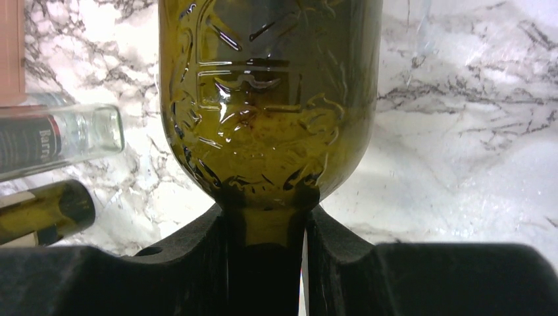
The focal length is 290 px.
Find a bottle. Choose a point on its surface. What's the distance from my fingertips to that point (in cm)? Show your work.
Where the fingertips would meet: pixel (270, 196), depth ≈ 14.9 cm
Bottle: pixel (268, 64), depth ≈ 8.5 cm
Ahead = object depth - fingertip depth = 8.5 - 14.9 = -6.4 cm
Right of the fingertips ≈ 0.2 cm
Down from the fingertips ≈ -4.7 cm
Total distance = √(ahead² + right² + down²) = √((-6.4)² + 0.2² + (-4.7)²) = 7.9 cm
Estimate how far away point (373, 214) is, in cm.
21.1
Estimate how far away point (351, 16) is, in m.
0.090
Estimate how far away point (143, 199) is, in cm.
32.8
